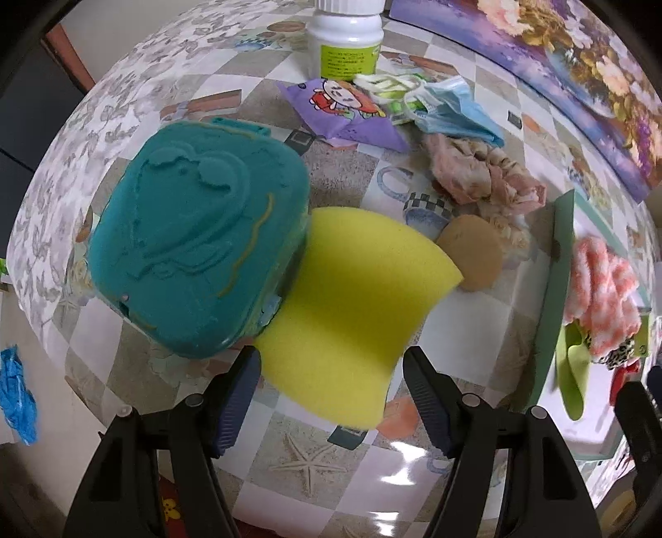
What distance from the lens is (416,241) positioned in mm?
117

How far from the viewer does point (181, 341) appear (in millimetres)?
67

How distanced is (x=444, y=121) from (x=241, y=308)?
0.601 ft

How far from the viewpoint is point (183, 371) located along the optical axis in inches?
5.67

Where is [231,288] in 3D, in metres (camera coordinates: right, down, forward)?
(-0.028, 0.001, 0.068)

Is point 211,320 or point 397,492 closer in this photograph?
point 211,320

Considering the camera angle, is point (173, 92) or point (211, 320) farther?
point (173, 92)

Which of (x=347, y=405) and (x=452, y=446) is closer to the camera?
(x=452, y=446)

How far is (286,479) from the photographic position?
13.4cm

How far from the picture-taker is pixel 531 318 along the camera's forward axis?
15.4 cm

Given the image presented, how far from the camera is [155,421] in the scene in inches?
2.49

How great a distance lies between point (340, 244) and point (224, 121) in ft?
0.246

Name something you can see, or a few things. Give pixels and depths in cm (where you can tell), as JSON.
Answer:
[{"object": "yellow sponge", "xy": [352, 315], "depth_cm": 11.0}, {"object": "round tan puff", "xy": [472, 257], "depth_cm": 14.5}, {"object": "blue face mask", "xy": [455, 116], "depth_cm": 13.7}, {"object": "purple cartoon packet", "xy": [344, 112], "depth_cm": 12.0}, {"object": "white bottle", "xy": [346, 42]}, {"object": "tabletop", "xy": [310, 451], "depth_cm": 13.9}]

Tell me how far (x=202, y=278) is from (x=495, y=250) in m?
0.171

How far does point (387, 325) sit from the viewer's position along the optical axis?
0.109 metres

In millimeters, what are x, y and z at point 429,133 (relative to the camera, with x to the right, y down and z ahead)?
(71, -108, 149)

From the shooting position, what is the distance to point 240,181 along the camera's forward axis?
2.72 inches

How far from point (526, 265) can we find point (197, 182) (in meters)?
0.221
